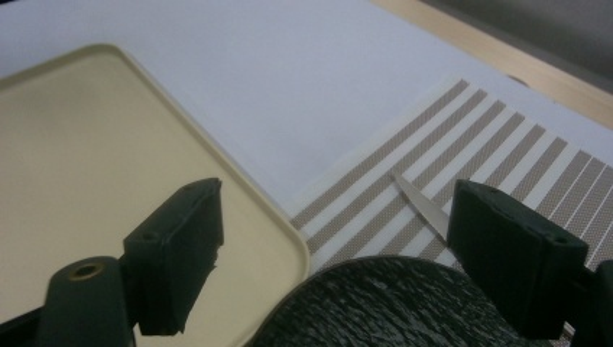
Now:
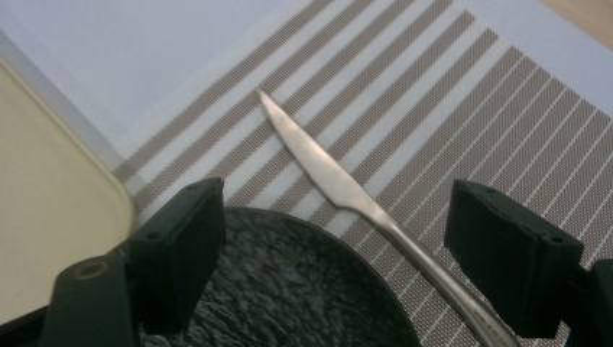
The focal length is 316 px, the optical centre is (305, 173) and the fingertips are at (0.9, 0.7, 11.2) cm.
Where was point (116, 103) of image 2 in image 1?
[283, 176]
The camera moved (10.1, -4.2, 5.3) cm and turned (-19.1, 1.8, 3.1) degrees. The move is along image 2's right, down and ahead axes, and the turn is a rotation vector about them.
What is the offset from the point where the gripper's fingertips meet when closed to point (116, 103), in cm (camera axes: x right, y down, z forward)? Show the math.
Match in image 1: (283, 176)
Lens distortion: small
Without the rotation = (283, 176) rotated by (19.1, -1.8, -3.1) degrees = (269, 68)
Disparity in x = 269 − 116 = 153 px
Pixels from centre = 269 − 305 = -36 px
Depth = (focal length × move right − pixels from centre × move ahead) ÷ disparity = (316 × 10.1 − (-36) × 5.3) ÷ 153 = (3191.6 − (-190.8)) ÷ 153 = 3382.4 ÷ 153 = 22.1 cm
Right of the camera ≈ -13.4 cm
Down from the camera ≈ -4.9 cm
Offset = (right, down, depth) − fingertips = (-13.4, -4.9, 22.1) − (0.9, 0.7, 11.2) = (-14.3, -5.6, 10.9) cm
If I closed now, would that point be between the fingertips? no
